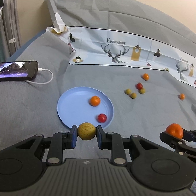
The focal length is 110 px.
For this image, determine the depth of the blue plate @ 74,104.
about 40 cm
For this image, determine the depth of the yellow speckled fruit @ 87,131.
about 13 cm
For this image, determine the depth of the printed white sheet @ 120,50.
about 67 cm
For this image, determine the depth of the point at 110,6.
about 50 cm
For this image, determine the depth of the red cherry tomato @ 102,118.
about 36 cm
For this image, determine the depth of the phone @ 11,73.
about 22 cm
